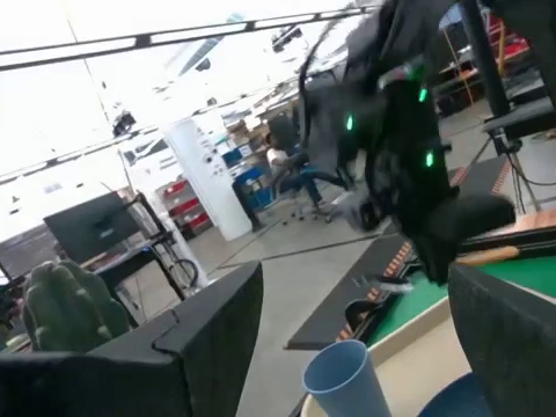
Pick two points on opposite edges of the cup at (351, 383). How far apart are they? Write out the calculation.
True size ≈ 7.7 cm
Edges: (314, 397), (376, 374)
Size in pixels = √((376 − 314)² + (397 − 374)²) = 66 px
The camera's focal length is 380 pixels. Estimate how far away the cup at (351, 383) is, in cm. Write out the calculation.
Distance = focal length × true size / size in pixels = 380 × 7.7 / 66 = 44.3 cm
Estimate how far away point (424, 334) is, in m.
0.609
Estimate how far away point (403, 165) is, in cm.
34.5
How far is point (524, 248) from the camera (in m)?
0.691
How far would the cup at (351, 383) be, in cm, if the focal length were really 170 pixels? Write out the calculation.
Distance = focal length × true size / size in pixels = 170 × 7.7 / 66 = 19.8 cm
